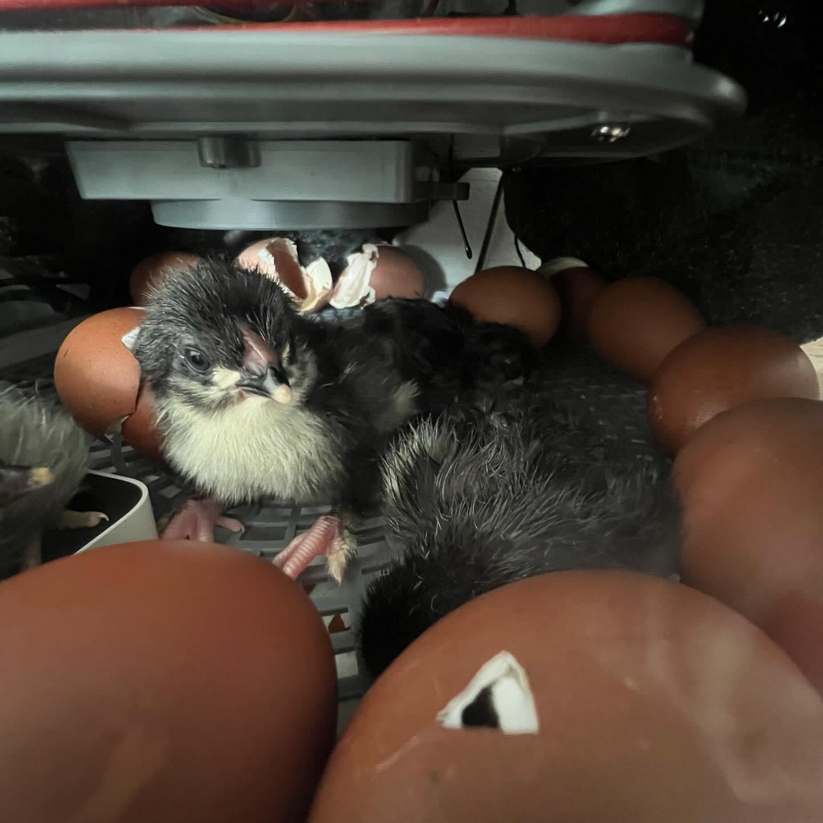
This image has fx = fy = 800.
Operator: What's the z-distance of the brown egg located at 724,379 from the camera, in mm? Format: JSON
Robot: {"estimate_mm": 259}
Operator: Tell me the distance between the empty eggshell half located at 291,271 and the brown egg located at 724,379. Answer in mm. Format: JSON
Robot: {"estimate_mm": 178}
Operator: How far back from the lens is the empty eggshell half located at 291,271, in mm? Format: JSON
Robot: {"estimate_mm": 338}
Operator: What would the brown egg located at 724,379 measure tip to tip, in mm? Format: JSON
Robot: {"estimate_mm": 53}
